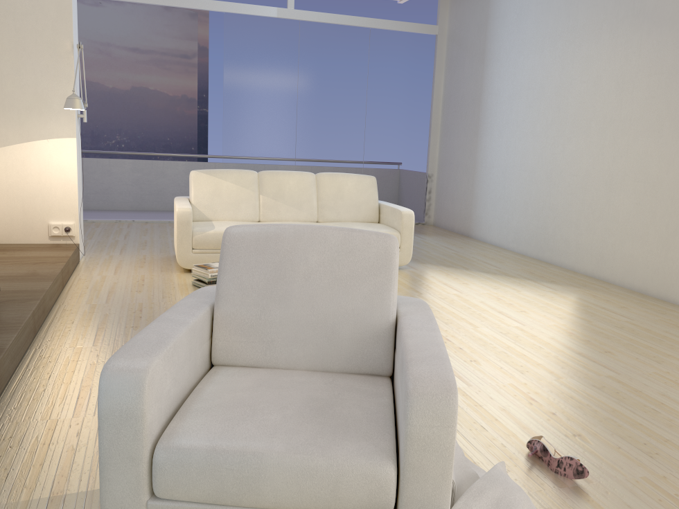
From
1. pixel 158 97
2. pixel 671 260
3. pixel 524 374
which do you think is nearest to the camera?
pixel 524 374

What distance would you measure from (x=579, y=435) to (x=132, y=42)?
508 inches

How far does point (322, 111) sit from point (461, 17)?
2.27 meters

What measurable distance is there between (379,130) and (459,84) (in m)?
1.27

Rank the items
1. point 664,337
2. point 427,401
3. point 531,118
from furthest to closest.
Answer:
point 531,118 → point 664,337 → point 427,401

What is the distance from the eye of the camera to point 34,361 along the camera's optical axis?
309cm

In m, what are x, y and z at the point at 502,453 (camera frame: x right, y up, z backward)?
(0.63, -0.77, -2.37)

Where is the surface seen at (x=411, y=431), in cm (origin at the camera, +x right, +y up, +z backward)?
(18, -44, -152)

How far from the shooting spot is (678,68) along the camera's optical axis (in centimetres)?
489

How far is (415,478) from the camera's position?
1.54 metres

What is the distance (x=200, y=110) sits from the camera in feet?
50.7

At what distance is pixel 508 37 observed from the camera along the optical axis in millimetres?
7246

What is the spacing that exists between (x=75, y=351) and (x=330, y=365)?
5.97 feet

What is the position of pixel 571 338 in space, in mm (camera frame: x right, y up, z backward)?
(1474, -533, -3895)

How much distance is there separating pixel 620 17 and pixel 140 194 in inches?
262

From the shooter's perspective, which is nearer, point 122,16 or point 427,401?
point 427,401

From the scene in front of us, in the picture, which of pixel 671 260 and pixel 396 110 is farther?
pixel 396 110

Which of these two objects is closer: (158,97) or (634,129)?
(634,129)

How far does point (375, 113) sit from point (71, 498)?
7444 millimetres

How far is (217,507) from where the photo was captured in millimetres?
1595

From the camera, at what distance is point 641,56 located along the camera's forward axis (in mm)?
5253

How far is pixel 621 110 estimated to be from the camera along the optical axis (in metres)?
5.49

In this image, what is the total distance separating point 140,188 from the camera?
29.8 feet
